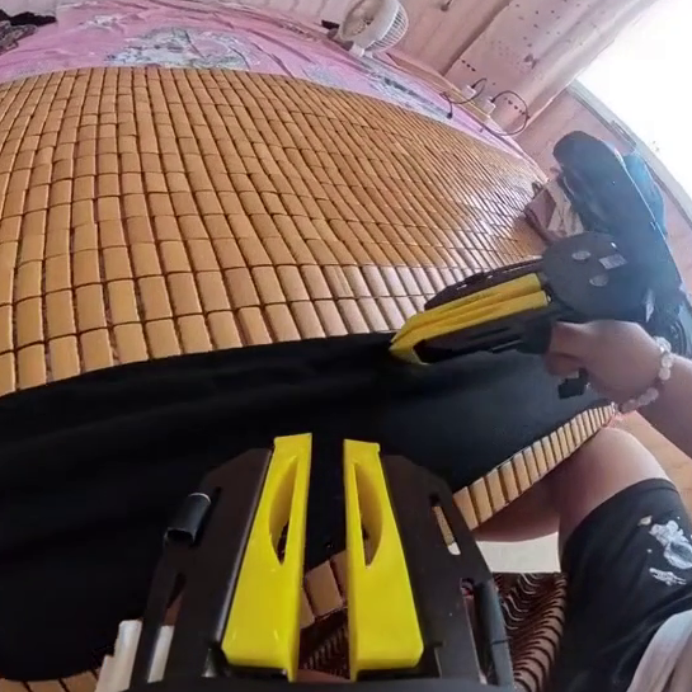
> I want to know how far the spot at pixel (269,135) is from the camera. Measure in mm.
about 449 millimetres
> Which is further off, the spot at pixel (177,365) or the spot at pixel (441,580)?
the spot at pixel (177,365)
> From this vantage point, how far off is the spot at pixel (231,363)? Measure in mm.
about 240 millimetres
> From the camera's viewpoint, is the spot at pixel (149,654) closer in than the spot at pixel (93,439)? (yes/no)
yes
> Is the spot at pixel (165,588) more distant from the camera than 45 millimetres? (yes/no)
yes
